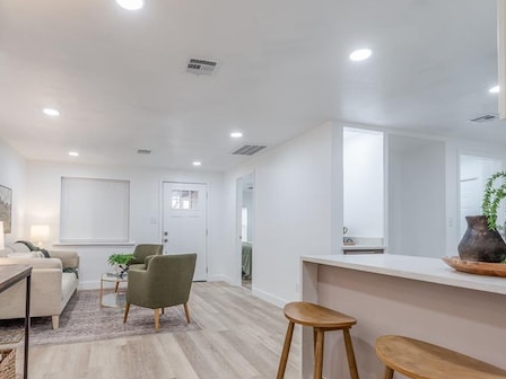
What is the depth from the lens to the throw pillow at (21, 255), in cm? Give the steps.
Opposite edges: (7, 255), (34, 255)
Real span across the view ≈ 32.6 cm
Apparent span = 34 - 7 = 27 px
Focal length ≈ 310 px
Distance from the camera = focal length × real span / apparent span = 310 × 32.6 / 27 = 374.3 cm
